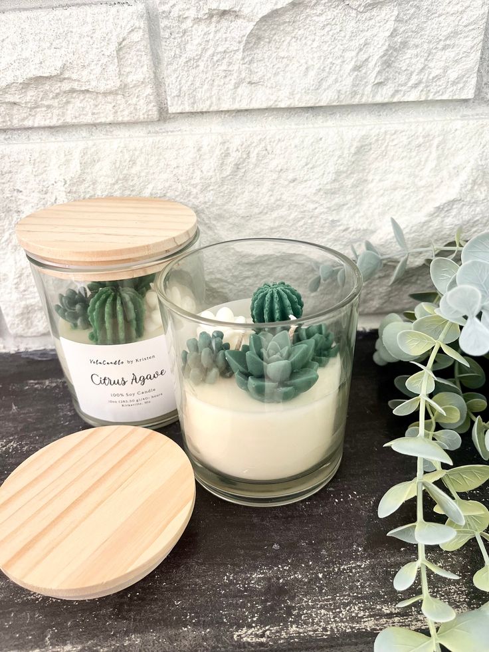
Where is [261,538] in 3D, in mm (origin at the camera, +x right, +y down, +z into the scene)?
(11, 138, 349)

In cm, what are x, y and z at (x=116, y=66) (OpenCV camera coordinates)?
(-10, -21, 44)

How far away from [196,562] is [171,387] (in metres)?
0.15

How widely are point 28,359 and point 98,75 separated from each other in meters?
0.29

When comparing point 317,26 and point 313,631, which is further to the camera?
point 317,26

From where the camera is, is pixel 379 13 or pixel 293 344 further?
pixel 379 13

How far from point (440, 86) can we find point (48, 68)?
0.32 metres

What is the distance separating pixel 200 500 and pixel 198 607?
3.3 inches

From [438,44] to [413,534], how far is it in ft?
1.23

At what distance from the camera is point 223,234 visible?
1.68 ft

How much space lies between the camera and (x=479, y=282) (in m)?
0.29

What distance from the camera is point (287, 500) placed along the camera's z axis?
375mm

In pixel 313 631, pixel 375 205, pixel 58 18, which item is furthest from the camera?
pixel 375 205

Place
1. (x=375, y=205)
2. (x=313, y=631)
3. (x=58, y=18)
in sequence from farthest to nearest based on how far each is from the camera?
(x=375, y=205)
(x=58, y=18)
(x=313, y=631)

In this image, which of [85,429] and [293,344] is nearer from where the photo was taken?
[293,344]

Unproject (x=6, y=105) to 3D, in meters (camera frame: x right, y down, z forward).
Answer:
(-0.20, -0.19, 0.46)

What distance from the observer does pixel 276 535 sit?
13.8 inches

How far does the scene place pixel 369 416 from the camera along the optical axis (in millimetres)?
457

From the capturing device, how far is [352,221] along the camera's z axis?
1.66 feet

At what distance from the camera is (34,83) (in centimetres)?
44

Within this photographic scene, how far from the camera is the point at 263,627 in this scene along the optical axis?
0.30 m

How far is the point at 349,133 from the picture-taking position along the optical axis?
468 mm

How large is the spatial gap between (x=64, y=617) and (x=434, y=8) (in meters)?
0.50
